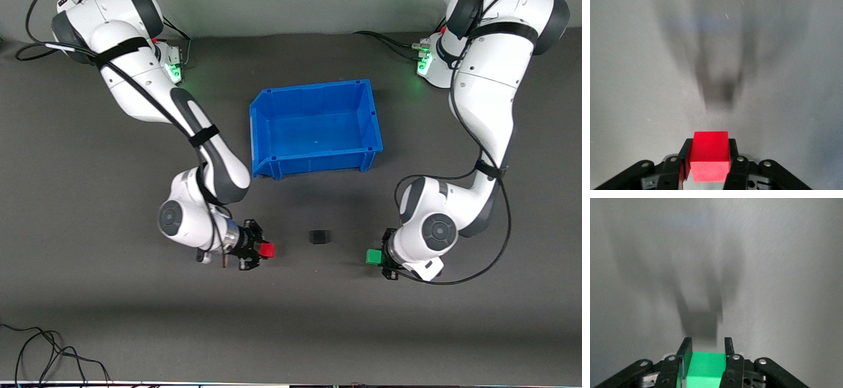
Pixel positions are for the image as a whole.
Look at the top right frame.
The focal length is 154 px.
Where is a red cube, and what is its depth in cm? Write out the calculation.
Pixel: (709, 156)
Edges: (709, 131), (709, 181)
Span in pixels = 181 - 131 = 50 px
Actual span: about 4.6 cm
Distance from the camera = focal length * actual span / span in pixels = 154 * 4.6 / 50 = 14.2 cm
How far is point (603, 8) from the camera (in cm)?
14.2
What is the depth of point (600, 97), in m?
0.193
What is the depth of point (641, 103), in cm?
19.9
